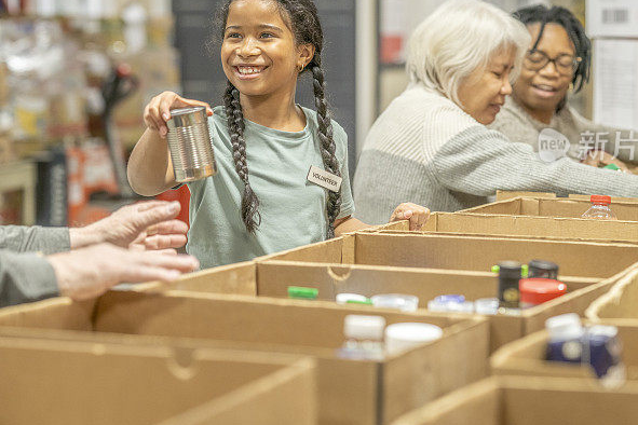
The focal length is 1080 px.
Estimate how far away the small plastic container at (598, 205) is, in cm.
264.3
